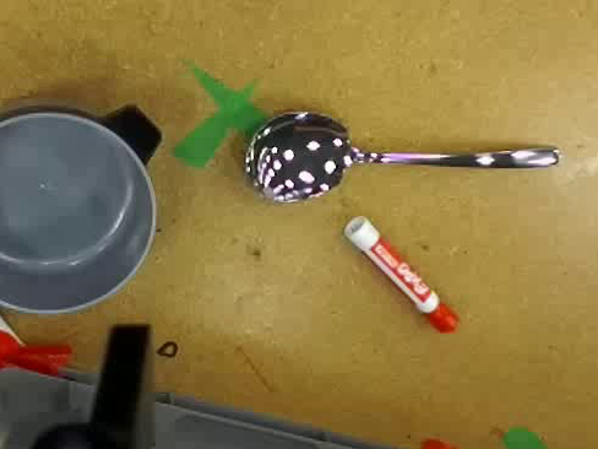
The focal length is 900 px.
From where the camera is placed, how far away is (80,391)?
23.12 inches

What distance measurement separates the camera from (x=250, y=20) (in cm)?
56.8

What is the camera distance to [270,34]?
57.5cm

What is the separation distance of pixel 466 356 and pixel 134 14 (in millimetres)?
361

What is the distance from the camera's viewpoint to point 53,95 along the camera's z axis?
21.52 inches

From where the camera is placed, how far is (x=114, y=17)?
1.781 feet

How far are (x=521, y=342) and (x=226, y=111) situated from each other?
12.07 inches

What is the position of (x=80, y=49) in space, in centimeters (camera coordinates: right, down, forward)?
(-13.4, -10.6, 54.3)

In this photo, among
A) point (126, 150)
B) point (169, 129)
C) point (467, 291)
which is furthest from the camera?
point (467, 291)

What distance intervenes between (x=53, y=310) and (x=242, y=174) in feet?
0.51

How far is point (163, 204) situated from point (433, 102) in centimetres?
19.7

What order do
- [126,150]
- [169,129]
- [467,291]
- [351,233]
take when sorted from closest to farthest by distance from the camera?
1. [126,150]
2. [169,129]
3. [351,233]
4. [467,291]

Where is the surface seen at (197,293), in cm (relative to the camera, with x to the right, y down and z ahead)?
(-7.1, 4.8, 62.0)

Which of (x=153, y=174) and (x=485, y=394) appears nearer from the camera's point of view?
(x=153, y=174)

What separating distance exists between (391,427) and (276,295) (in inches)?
6.11

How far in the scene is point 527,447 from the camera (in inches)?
29.60

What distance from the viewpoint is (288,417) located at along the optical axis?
2.214ft

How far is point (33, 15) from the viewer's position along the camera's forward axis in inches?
20.79

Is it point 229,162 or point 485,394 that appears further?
point 485,394

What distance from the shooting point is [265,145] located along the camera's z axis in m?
0.57

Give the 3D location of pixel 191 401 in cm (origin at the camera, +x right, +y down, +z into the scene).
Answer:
(-7.8, 12.8, 64.3)

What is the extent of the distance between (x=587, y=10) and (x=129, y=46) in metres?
0.31

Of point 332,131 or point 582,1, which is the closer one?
point 332,131
